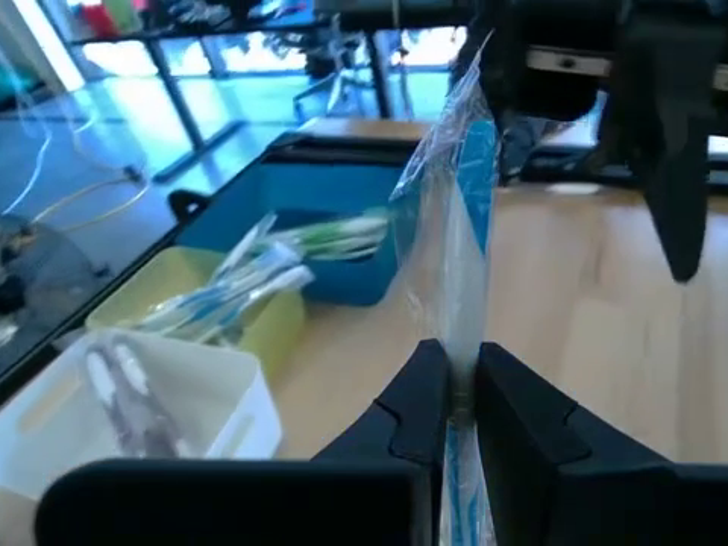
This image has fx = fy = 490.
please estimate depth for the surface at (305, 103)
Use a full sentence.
The surface at (305, 103) is at a depth of 3.35 m.
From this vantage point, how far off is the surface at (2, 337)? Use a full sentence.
Seen from the camera, the surface at (2, 337) lies at a depth of 1.73 m.
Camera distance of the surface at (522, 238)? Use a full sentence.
The distance from the camera to the surface at (522, 238) is 0.56 m.
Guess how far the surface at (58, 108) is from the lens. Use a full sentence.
The distance from the camera to the surface at (58, 108) comes out to 4.10 m.
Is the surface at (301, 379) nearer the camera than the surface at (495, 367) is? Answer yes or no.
no
